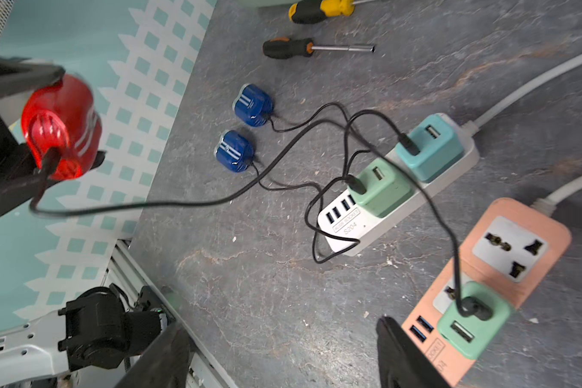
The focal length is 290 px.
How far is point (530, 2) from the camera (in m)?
0.27
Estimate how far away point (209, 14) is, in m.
0.78
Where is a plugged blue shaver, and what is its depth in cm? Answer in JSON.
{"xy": [255, 102], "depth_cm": 45.1}
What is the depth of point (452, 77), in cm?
29.6
